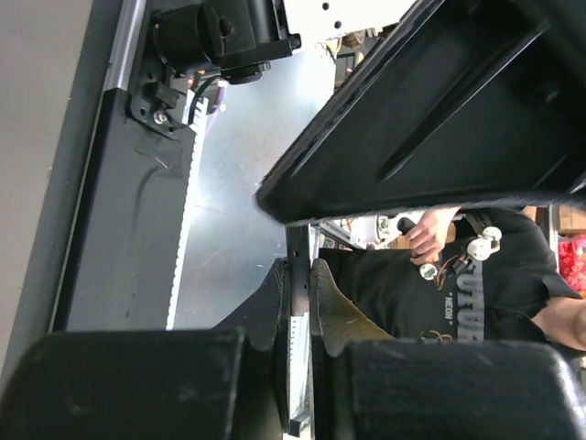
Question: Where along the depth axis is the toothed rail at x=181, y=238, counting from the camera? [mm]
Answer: Its depth is about 421 millimetres.

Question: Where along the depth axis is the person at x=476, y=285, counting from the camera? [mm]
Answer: Its depth is about 978 millimetres.

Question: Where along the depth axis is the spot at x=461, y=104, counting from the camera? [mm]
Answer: Its depth is about 95 millimetres.

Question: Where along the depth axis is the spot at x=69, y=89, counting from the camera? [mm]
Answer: Its depth is about 297 millimetres.

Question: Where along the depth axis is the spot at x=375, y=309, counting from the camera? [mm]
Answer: Its depth is about 997 millimetres.

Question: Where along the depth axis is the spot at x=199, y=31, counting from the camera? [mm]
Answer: Its depth is about 337 millimetres.

